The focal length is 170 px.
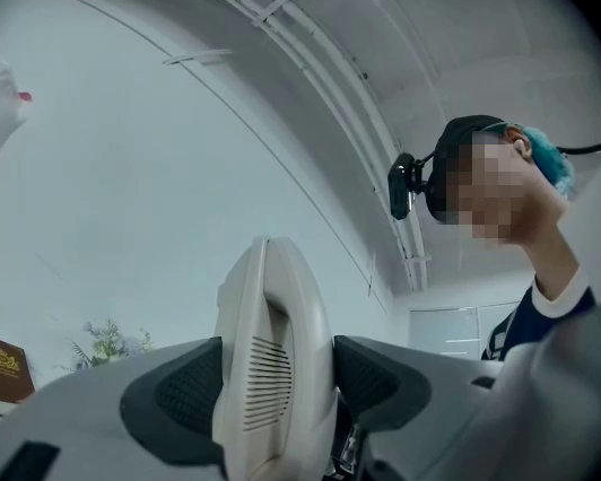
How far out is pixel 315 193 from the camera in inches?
53.57

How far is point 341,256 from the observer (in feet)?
4.782

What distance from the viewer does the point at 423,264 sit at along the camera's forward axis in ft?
7.144

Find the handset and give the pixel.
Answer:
(271,381)

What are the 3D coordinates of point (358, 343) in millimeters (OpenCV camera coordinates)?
(29, 49, 73)

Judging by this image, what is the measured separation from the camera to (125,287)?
1.123 feet

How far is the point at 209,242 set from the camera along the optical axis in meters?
0.599

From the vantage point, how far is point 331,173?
1742mm

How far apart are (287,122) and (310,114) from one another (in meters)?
0.642

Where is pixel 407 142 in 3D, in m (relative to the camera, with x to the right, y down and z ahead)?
(1.555, -1.408, 2.144)

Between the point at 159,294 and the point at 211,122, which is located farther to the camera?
the point at 211,122

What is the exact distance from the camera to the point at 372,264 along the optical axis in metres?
2.126

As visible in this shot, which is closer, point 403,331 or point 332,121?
point 332,121

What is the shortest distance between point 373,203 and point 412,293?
5.550 ft

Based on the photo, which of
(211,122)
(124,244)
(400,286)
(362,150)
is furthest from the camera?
(400,286)

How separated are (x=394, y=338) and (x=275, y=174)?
2.881 metres

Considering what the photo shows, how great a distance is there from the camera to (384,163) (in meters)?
1.475

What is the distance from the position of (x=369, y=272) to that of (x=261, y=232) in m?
1.608
